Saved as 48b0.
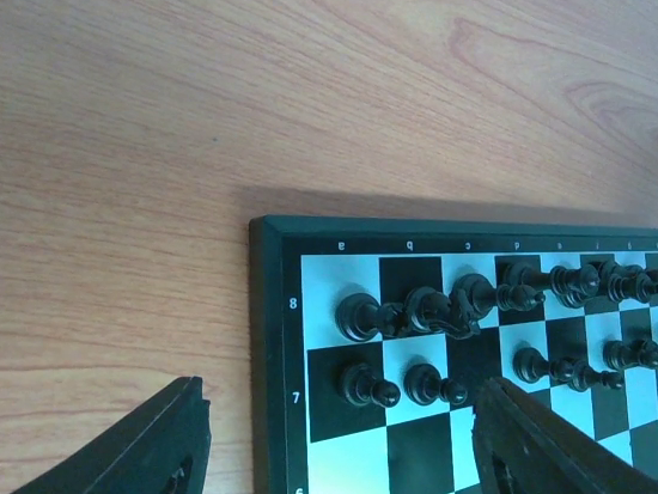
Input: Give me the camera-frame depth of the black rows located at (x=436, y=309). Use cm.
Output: 17.2 cm.
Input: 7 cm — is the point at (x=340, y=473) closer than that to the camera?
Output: No.
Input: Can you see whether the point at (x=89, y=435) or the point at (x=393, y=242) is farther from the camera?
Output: The point at (x=393, y=242).
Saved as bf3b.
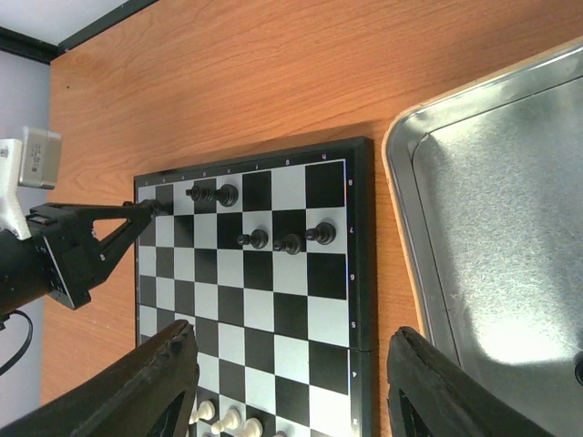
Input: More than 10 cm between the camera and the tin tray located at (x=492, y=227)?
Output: Yes.
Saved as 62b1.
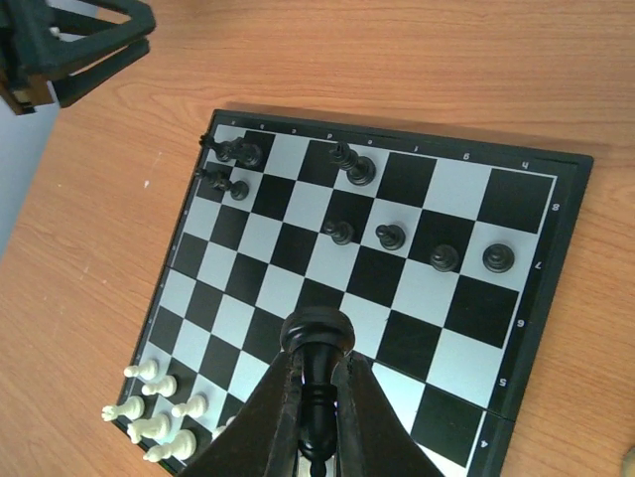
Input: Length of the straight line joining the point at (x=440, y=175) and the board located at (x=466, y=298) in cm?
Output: 7.4 cm.
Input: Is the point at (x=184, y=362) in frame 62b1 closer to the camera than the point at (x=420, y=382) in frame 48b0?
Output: No.
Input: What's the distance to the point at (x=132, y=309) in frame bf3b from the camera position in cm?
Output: 42.7 cm.
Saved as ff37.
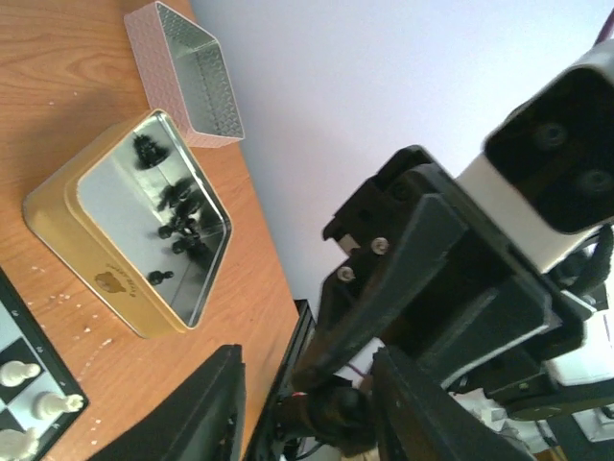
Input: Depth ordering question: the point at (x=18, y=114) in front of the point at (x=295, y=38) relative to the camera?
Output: Yes.
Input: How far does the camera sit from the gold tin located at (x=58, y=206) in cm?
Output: 28.7 cm.
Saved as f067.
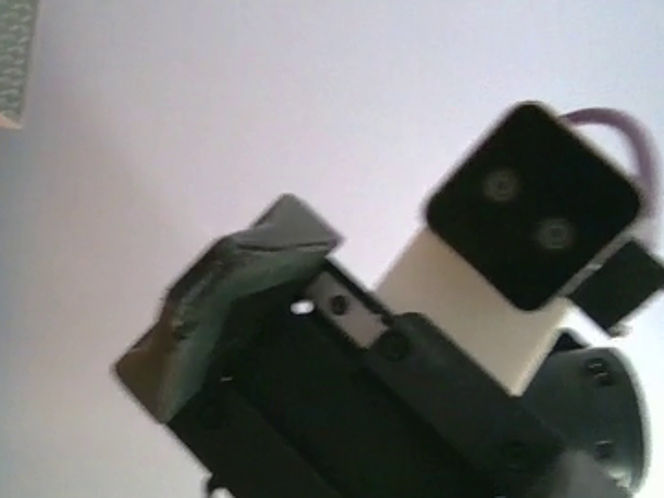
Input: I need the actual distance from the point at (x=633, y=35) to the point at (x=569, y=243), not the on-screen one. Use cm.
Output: 67.8 cm.
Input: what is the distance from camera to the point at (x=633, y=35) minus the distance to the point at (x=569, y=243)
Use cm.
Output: 59.8 cm.
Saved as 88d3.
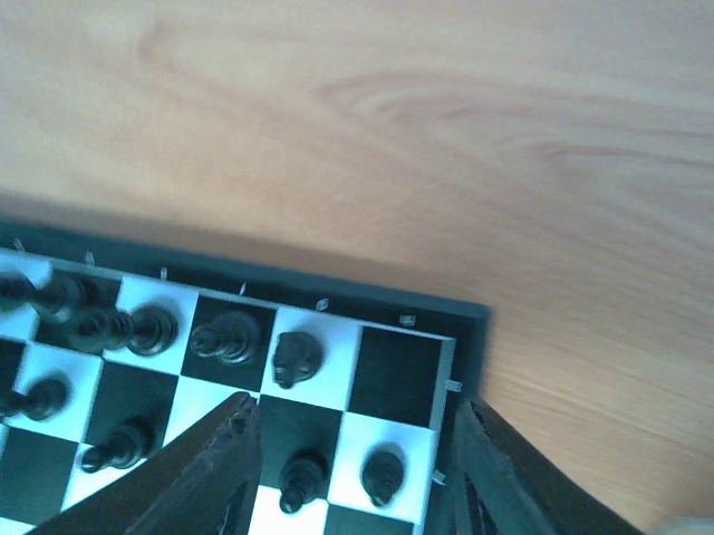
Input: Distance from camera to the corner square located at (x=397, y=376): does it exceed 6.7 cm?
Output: Yes.
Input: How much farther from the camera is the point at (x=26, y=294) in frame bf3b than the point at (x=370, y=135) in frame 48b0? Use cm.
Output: 4.8 cm.
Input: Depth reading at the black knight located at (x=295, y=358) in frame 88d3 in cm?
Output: 14.4 cm.
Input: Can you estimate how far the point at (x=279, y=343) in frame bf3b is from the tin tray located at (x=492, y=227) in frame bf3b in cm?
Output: 17.0 cm.
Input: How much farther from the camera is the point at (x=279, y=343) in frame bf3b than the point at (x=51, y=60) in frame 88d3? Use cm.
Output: 7.0 cm.
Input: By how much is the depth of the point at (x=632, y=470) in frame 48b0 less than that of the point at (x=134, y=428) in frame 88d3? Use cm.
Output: 9.7 cm.
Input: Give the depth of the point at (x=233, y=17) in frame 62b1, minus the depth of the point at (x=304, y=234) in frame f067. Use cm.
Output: 20.9 cm.
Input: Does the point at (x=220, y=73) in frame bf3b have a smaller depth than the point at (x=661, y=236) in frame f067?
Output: Yes.
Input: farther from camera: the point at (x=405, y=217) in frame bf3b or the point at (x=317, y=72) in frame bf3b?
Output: The point at (x=317, y=72) in frame bf3b.
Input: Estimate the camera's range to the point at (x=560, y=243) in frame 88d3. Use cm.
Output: 17.3 cm.
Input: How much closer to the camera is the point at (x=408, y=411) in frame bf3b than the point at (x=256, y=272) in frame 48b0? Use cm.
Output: 8.4 cm.
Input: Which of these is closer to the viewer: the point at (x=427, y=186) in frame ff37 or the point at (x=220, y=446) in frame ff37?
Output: The point at (x=220, y=446) in frame ff37.
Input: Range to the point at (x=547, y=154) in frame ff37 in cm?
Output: 11.8 cm.
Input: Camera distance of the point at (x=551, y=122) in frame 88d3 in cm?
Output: 18.1 cm.
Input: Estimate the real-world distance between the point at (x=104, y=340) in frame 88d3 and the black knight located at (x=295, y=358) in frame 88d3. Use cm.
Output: 5.7 cm.
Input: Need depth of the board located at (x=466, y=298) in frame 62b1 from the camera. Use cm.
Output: 21.4 cm.
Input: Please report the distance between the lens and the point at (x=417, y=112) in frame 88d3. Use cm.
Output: 18.6 cm.
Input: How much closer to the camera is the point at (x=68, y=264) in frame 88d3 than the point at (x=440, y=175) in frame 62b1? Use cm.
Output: 6.3 cm.
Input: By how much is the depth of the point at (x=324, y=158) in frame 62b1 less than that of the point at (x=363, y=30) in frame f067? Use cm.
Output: 48.3 cm.
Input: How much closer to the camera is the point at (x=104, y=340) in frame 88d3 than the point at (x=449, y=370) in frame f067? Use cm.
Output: 5.4 cm.
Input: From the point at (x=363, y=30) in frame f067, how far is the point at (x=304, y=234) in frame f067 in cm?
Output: 63.2 cm.
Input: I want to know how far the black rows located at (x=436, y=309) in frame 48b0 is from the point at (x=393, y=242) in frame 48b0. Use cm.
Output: 3.1 cm.
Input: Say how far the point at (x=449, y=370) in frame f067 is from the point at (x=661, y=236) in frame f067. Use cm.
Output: 71.1 cm.
